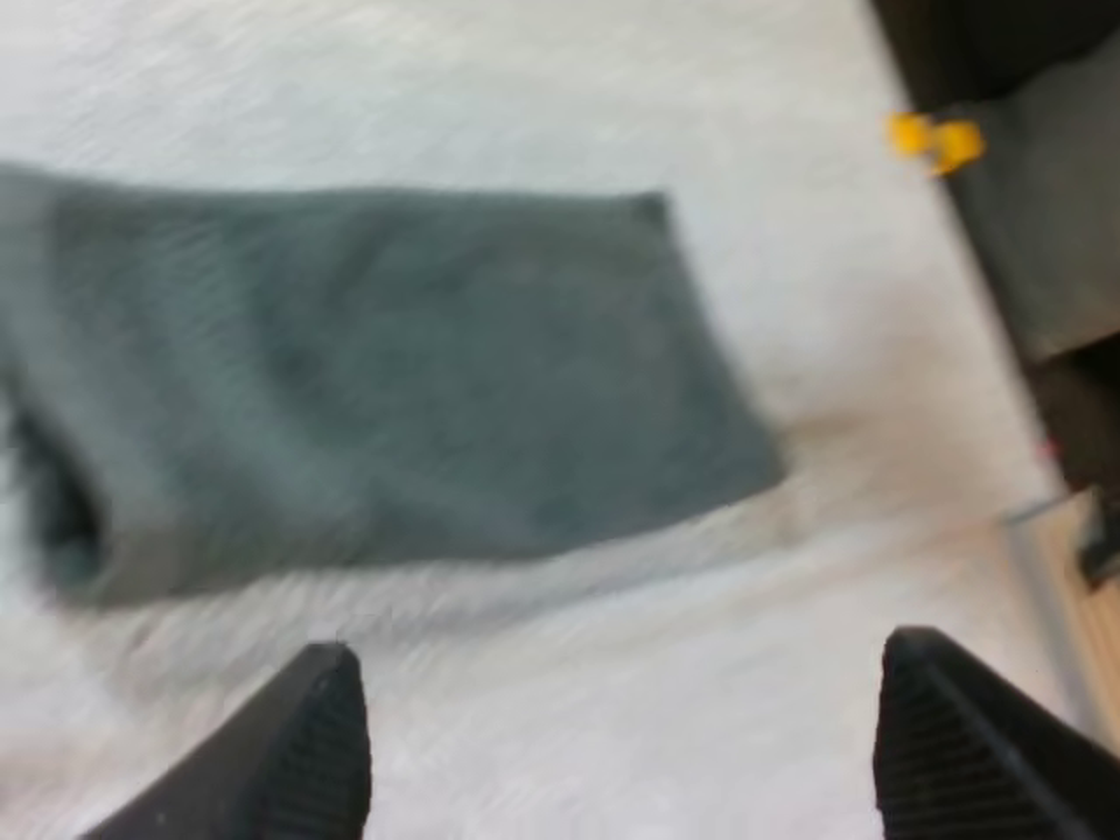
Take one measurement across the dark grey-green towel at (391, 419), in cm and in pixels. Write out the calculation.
Actual span ≈ 13.5 cm
Edges: (367, 189), (407, 560)
Span in pixels = √((407 − 367)² + (560 − 189)²) = 373 px
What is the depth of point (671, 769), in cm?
38.9
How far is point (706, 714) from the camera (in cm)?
40.9
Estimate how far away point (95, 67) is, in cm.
32.8
